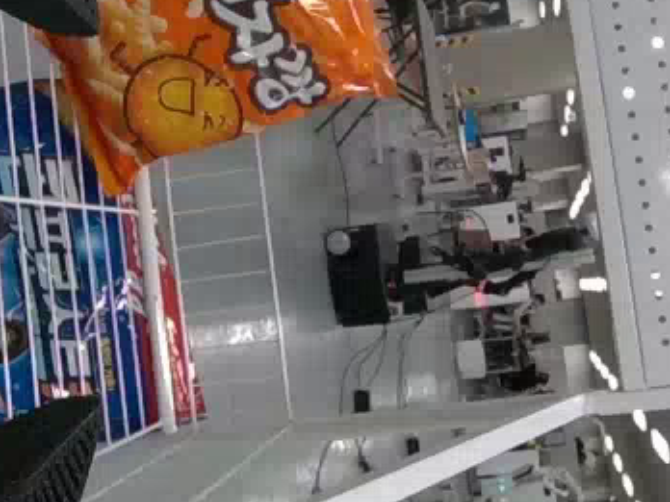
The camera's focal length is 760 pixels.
Along the viewing direction, how far away is the point at [20, 183]?
approx. 54.0 cm

I need the actual distance from the orange bag at [237, 25] to the point at [247, 104], not the on-screen one.
approx. 5.4 cm

Estimate how far the point at [20, 183] lies from the point at [145, 100] in the physical scene.
approx. 10.9 cm

Give me the range from the camera to the point at [247, 104].
approx. 52.8 cm

camera to the orange bag at [237, 25] distance pls
approx. 50.4 cm

Range to the point at [655, 37]?
approx. 50.5 cm

